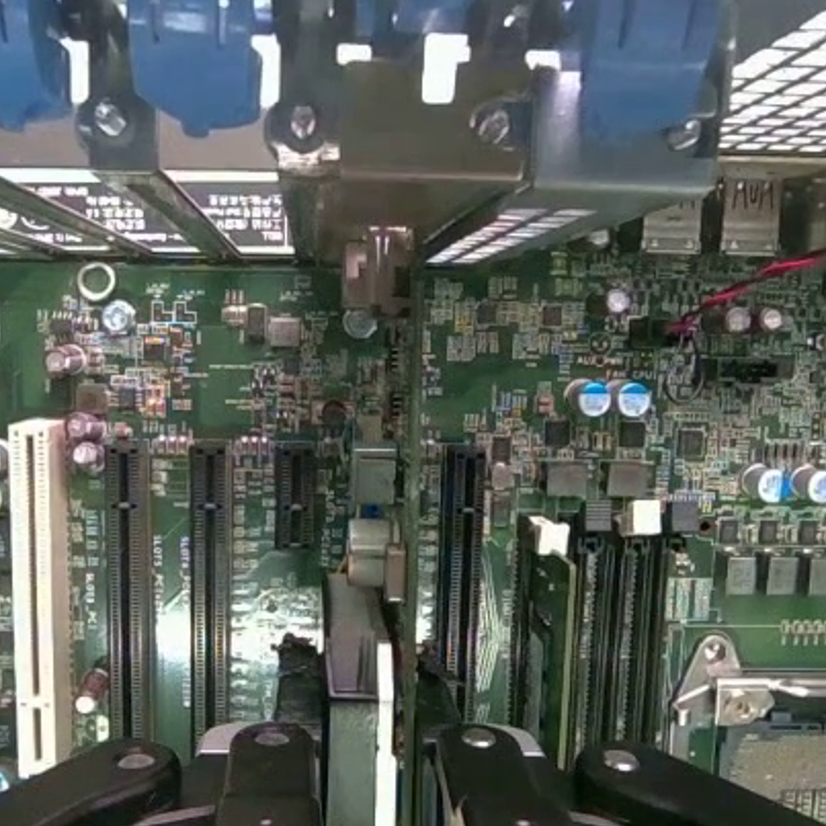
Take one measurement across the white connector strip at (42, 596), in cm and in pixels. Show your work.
Physical span: about 1.3 cm
Edges: (13, 597), (68, 596)
Span in the image = sqrt((68 - 13)^2 + (597 - 596)^2) = 55 px
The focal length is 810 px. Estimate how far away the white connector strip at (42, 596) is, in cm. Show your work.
Depth = focal length * physical span / span in the image = 810 * 1.3 / 55 = 19.1 cm
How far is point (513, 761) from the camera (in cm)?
9.9
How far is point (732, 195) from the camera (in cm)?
17.8
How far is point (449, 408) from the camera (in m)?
0.199
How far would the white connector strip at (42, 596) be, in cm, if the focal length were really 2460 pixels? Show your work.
Depth = focal length * physical span / span in the image = 2460 * 1.3 / 55 = 58.1 cm
